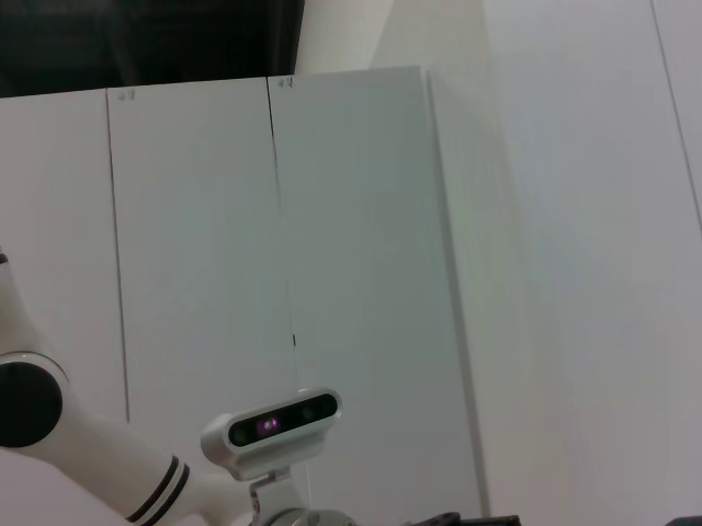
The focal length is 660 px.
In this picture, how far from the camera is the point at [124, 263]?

135.0 centimetres

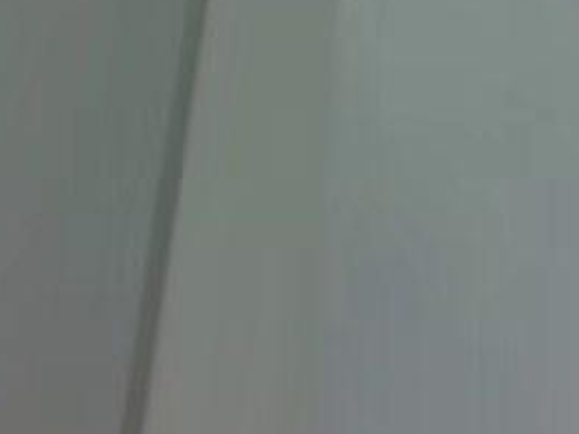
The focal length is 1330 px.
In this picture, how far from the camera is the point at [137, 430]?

129.7 centimetres

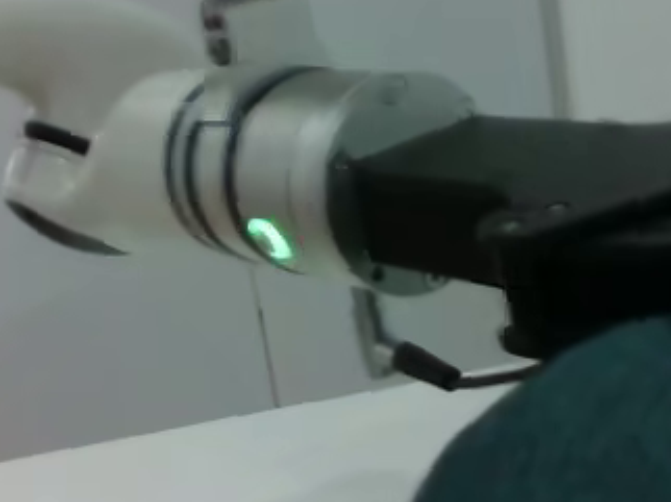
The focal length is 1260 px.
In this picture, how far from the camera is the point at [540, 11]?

128.4 centimetres

